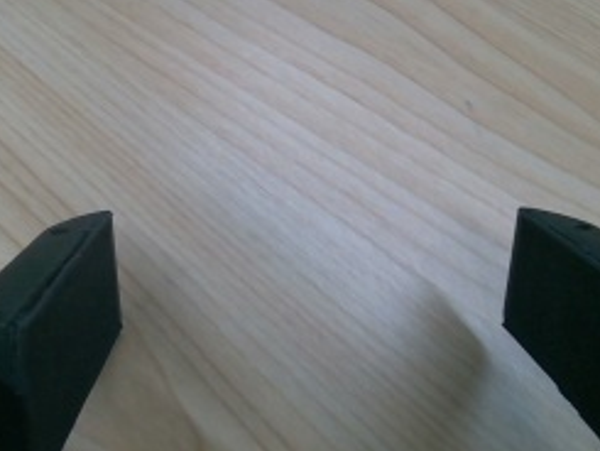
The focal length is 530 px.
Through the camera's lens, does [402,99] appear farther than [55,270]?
Yes

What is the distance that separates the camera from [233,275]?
0.108 m

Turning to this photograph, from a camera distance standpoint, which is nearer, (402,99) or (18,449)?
(18,449)

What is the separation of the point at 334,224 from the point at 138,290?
0.044 m

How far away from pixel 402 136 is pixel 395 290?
0.039 meters

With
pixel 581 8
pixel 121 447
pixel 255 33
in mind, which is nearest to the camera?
pixel 121 447

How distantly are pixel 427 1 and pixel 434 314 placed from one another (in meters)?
0.090

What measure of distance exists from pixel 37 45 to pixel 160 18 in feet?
0.101

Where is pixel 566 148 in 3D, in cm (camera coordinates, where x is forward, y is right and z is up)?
(13.7, 6.7, 1.9)

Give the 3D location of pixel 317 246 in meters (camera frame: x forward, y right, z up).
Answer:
(0.115, 0.004, -0.004)

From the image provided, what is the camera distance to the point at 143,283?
0.343ft

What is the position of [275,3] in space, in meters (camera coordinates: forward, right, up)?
(0.141, -0.007, 0.060)

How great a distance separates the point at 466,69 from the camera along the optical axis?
142 millimetres

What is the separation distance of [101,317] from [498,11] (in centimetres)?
13.6

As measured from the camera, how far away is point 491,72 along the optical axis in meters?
0.143

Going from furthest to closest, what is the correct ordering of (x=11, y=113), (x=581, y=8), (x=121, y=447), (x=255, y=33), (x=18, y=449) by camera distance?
(x=581, y=8) → (x=255, y=33) → (x=11, y=113) → (x=121, y=447) → (x=18, y=449)

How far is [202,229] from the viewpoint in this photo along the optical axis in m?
0.112

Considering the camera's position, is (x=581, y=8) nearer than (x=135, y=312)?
No

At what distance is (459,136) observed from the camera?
133mm

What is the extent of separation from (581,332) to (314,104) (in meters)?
0.077

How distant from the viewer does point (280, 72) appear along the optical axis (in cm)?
13.2

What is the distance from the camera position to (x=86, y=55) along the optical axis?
125 millimetres

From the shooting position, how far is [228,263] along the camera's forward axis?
0.109 metres
